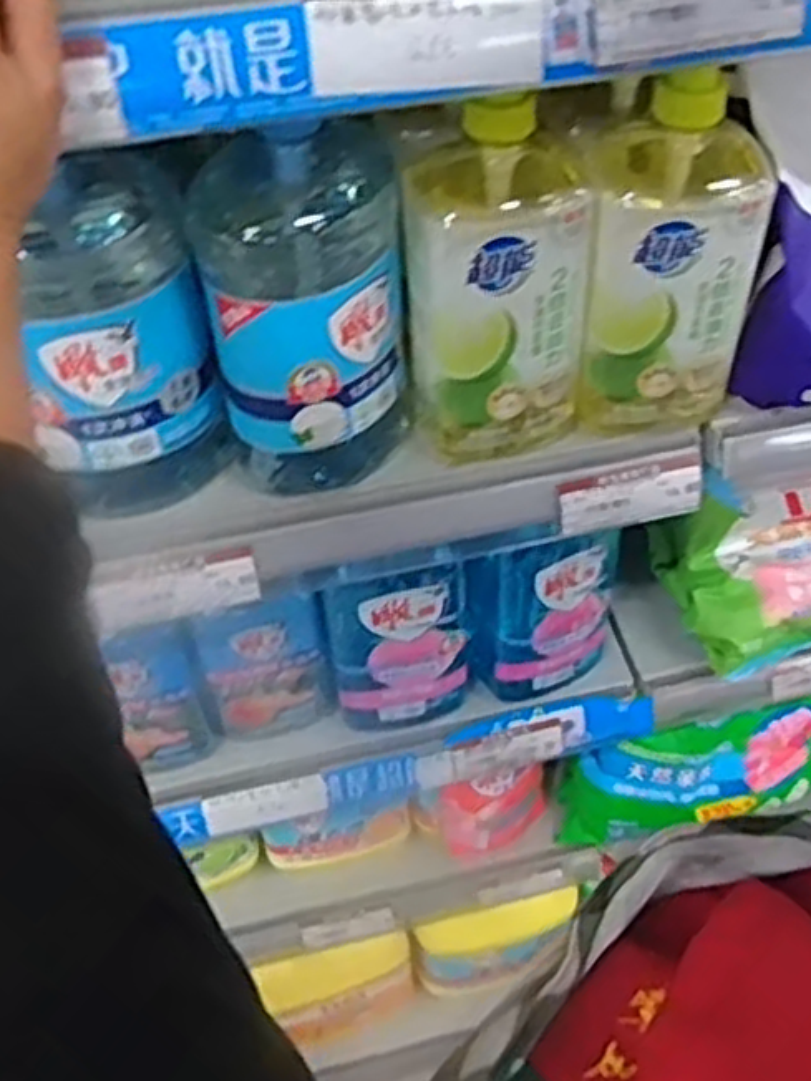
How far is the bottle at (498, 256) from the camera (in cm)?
61.0
